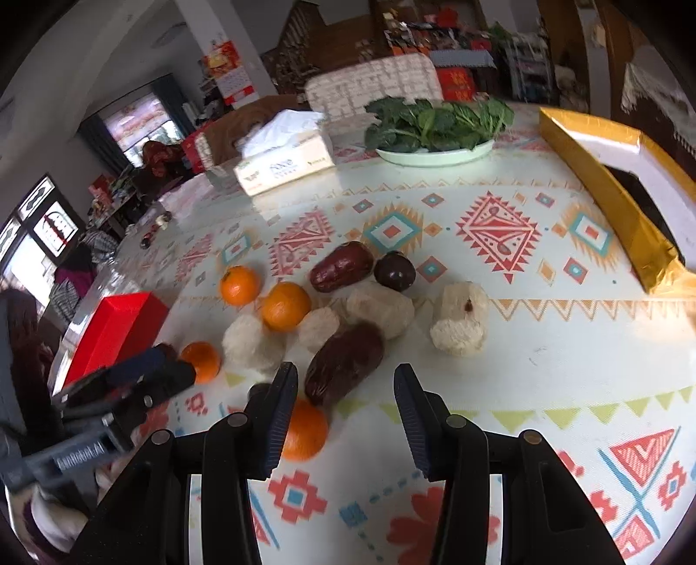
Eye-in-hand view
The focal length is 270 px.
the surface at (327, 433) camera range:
12.8 cm
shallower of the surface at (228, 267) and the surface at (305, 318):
The surface at (305, 318)
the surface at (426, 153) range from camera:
25.7 cm
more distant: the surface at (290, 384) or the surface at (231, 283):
The surface at (231, 283)
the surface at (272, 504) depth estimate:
11.9 cm
